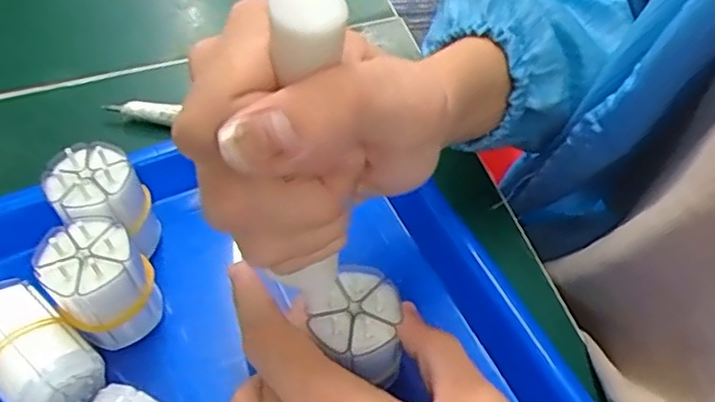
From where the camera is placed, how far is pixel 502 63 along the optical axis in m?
0.29

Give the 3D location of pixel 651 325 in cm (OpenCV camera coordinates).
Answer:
(12.1, 5.1, 26.5)

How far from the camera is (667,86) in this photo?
251 millimetres

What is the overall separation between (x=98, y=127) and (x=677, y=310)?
1.063ft

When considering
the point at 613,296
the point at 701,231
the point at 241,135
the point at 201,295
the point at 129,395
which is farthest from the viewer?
the point at 201,295

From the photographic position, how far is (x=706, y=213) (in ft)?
0.70

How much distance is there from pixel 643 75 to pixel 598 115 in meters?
0.04

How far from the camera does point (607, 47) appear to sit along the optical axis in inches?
12.80

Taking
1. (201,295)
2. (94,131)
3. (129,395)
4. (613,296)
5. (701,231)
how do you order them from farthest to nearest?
(94,131), (201,295), (613,296), (129,395), (701,231)

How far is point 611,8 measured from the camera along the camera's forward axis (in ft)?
1.06

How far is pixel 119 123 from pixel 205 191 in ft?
0.80

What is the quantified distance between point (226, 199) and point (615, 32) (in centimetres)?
23.8

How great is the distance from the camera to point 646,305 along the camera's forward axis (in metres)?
0.26

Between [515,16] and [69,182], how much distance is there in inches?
8.49

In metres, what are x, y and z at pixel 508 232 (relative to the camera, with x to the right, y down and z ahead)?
(0.085, 0.018, 0.361)

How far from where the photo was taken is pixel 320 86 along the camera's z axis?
15.9 cm

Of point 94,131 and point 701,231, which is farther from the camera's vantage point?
point 94,131

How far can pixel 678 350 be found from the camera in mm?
251

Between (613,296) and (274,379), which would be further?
(613,296)

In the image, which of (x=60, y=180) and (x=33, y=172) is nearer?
(x=60, y=180)

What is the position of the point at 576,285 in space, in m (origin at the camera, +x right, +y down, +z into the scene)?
(0.109, 0.042, 0.318)

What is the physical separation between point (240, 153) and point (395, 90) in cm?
4.7

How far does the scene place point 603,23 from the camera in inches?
12.77
